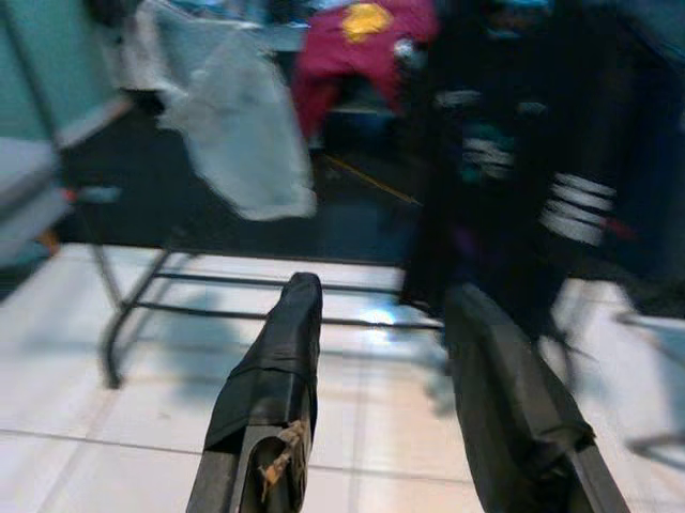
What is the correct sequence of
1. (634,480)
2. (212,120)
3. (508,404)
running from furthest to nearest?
(634,480) → (212,120) → (508,404)

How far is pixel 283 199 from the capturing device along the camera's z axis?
25.78 inches

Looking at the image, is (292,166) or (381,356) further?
(381,356)

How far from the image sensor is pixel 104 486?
808mm

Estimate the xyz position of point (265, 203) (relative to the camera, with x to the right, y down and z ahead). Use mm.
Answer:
(-120, -77, 681)

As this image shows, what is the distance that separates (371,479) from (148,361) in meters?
0.579

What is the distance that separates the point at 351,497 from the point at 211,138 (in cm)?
66.9

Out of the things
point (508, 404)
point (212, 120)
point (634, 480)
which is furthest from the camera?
point (634, 480)

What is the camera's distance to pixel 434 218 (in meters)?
0.818

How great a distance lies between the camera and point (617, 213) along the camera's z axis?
497 mm

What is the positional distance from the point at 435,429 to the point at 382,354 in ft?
0.701

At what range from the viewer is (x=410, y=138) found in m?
0.829

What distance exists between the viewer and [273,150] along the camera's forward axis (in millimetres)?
609

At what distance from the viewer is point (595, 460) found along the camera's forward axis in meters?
0.078

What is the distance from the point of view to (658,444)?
882 millimetres

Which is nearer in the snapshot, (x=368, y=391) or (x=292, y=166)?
(x=292, y=166)

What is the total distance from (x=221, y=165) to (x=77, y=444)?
650 millimetres

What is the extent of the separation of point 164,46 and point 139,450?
741 mm

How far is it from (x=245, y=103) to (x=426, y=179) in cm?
37.4

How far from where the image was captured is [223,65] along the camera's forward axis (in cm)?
52.2

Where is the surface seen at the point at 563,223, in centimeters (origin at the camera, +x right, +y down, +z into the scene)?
(28.8, -3.8, 56.4)

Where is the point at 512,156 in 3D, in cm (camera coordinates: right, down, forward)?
(24.9, -14.2, 63.5)
